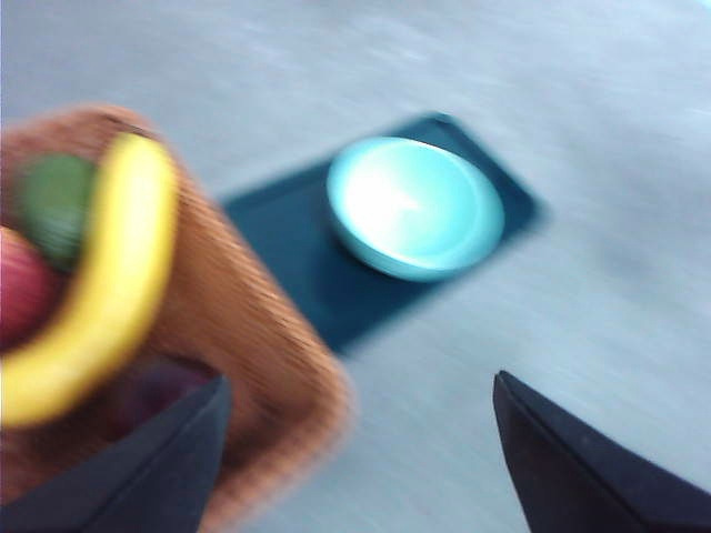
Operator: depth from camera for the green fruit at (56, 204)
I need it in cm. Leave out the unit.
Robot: 30.9
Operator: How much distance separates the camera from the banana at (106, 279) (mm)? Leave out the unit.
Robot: 295
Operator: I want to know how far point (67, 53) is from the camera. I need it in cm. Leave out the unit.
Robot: 46.4
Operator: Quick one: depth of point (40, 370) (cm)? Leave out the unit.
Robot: 26.4
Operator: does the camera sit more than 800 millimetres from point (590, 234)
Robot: No
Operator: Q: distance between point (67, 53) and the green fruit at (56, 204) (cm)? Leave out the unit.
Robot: 23.7
